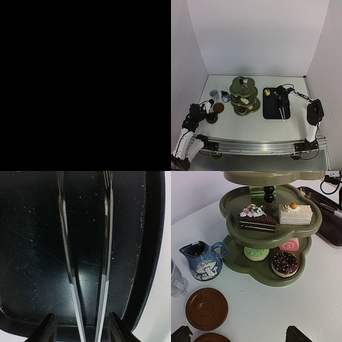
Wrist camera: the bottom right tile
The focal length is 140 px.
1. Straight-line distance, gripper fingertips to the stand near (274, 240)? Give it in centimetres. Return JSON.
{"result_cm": 17.6}
